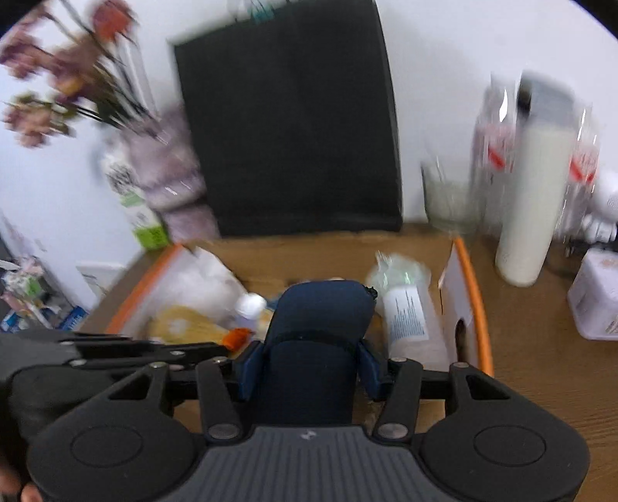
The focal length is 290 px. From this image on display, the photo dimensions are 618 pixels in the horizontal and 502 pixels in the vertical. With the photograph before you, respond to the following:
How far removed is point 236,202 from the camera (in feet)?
1.18

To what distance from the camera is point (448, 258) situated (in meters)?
0.26

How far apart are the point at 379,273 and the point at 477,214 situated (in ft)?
0.47

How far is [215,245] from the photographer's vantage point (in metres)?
0.33

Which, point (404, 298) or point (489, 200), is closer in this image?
point (404, 298)

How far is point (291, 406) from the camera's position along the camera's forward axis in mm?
104

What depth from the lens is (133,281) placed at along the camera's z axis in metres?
0.42

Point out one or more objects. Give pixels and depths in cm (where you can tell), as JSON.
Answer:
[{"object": "glass", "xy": [448, 205]}, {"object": "tall white bottle", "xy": [529, 201], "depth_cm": 21.3}, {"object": "dark navy case", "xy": [321, 328], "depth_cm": 12.6}, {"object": "white tub", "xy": [595, 297]}]

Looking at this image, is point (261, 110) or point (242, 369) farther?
point (261, 110)

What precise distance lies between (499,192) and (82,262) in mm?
1276

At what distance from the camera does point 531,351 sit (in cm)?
21.1

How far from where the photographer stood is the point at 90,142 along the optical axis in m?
0.47

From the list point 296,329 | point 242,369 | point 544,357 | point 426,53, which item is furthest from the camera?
point 426,53

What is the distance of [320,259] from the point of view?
297 mm

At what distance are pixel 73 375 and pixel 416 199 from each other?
1.409ft

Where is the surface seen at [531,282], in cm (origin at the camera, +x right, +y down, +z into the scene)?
(25.8, 0.6, 26.5)

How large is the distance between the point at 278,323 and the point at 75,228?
100.9 centimetres

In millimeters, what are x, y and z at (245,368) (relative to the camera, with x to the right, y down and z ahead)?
(-24, 33, 100)
